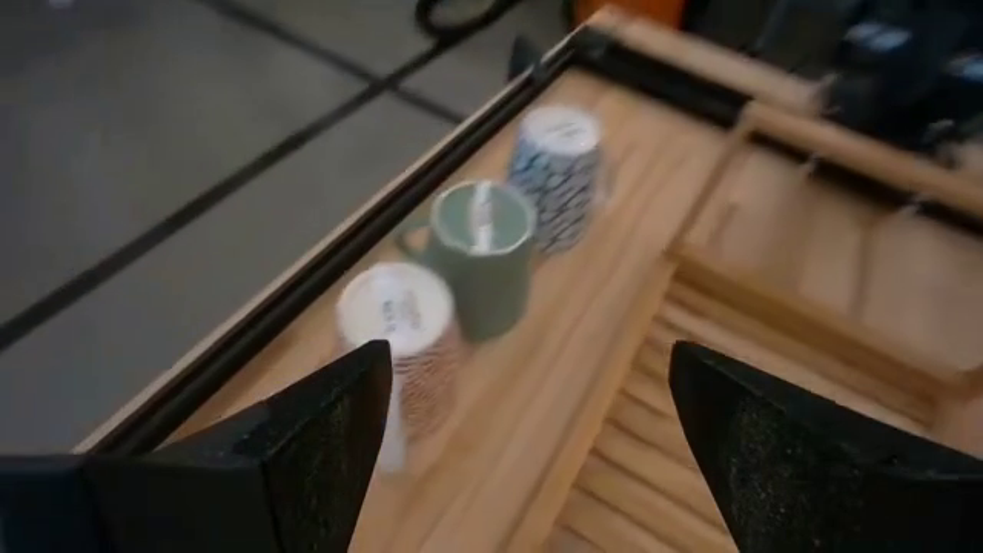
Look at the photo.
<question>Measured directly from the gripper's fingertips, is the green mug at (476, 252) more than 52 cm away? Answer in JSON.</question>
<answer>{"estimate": false}</answer>
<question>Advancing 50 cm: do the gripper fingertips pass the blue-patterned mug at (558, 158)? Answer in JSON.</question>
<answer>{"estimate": true}</answer>
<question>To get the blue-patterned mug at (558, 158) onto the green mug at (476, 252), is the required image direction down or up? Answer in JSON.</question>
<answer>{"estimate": "down"}</answer>
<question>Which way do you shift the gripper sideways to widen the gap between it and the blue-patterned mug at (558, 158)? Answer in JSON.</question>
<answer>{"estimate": "left"}</answer>
